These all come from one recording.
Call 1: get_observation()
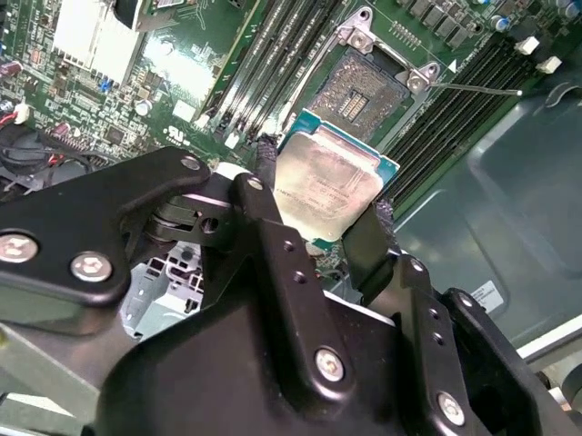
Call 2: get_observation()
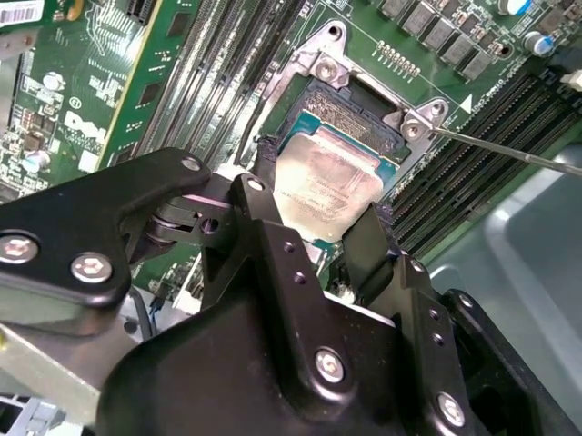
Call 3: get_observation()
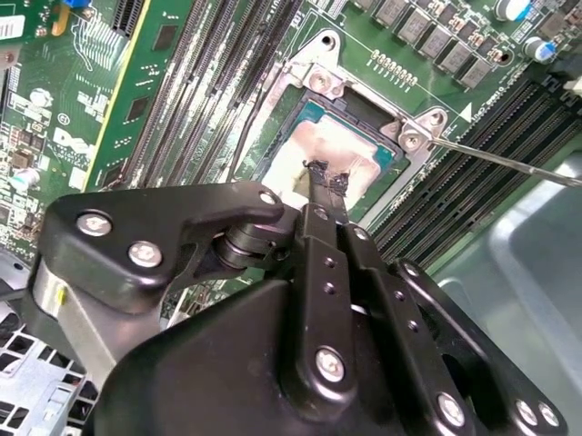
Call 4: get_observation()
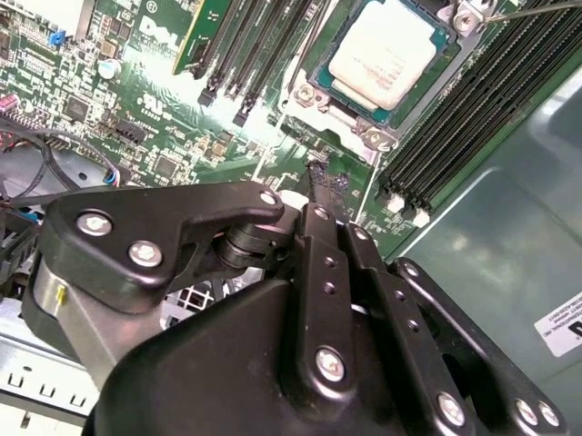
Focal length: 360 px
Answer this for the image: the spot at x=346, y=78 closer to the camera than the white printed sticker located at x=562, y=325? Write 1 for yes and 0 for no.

0

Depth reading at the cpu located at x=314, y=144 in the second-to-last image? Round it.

15 cm

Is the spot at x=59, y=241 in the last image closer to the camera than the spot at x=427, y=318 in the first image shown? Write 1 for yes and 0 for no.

1

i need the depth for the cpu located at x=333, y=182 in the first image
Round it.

14 cm

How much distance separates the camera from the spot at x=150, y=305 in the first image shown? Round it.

25 cm

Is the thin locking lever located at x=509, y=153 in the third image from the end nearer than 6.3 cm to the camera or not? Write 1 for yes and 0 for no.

0

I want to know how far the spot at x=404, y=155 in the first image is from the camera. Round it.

26 cm

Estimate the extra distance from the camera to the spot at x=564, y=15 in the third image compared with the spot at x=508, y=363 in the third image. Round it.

4 cm

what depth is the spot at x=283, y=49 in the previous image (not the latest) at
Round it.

14 cm

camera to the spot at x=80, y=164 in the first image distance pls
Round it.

29 cm

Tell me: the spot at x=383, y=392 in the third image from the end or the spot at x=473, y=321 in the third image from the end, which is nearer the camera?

The spot at x=383, y=392 in the third image from the end

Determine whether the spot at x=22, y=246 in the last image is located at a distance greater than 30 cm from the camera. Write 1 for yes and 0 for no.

0

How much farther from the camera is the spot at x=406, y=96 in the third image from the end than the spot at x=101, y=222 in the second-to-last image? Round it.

8 cm

